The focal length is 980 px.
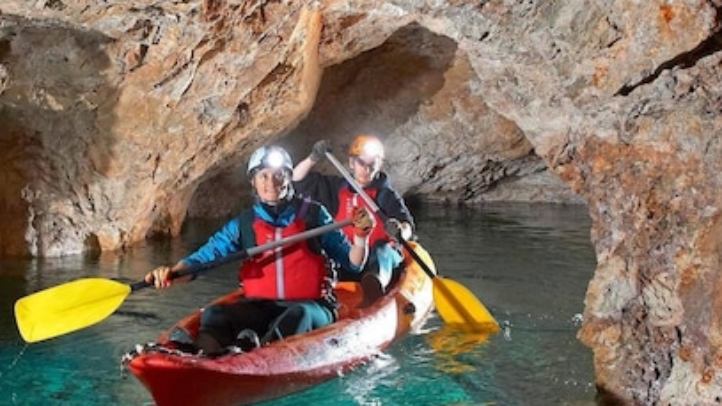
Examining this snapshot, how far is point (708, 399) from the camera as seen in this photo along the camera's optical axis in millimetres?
4364

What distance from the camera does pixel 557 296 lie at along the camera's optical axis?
8.83m

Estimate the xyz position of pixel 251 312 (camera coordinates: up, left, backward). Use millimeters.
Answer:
(-663, 664, -5851)

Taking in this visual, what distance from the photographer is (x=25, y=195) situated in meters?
11.5

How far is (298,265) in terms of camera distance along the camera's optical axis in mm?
6092

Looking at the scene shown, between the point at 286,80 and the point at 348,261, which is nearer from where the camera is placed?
the point at 348,261

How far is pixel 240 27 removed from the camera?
9492mm

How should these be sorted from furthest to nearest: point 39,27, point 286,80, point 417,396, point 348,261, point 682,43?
point 286,80 > point 39,27 > point 348,261 > point 417,396 > point 682,43

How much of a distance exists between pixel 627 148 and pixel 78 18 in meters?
5.19

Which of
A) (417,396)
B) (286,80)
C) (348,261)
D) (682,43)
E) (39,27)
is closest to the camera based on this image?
(682,43)

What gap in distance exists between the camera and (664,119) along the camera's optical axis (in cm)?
465

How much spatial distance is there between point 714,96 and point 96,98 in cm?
740

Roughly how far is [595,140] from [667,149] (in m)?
0.37

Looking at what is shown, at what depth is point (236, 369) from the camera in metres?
4.86

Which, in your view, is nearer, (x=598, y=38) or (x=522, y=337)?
(x=598, y=38)

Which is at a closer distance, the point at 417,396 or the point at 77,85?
the point at 417,396

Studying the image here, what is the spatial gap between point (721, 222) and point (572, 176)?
916 millimetres

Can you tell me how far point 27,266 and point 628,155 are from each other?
25.1 feet

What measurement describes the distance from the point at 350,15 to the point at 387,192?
327cm

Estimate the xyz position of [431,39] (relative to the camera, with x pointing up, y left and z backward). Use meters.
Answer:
(2.39, -1.02, -14.55)

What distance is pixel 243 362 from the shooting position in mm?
4935

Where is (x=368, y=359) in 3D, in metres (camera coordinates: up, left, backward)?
(-0.97, -0.04, -6.12)

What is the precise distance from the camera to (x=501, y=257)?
11.6 meters
